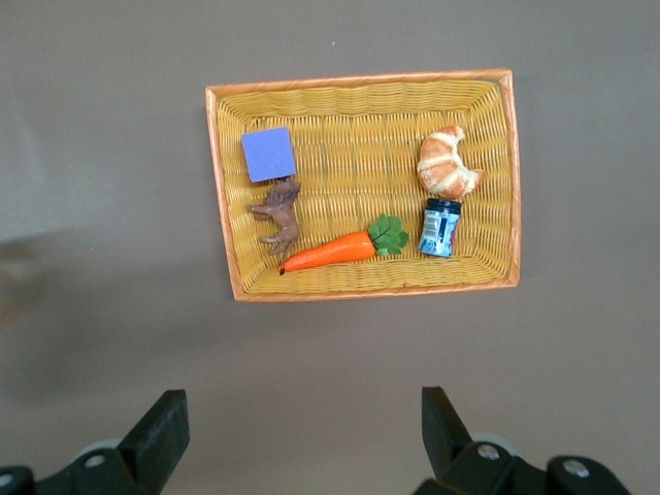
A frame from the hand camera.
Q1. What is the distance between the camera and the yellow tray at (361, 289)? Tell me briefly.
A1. Roughly 538 mm from the viewpoint.

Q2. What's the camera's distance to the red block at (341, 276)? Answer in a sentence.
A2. I don't see a red block.

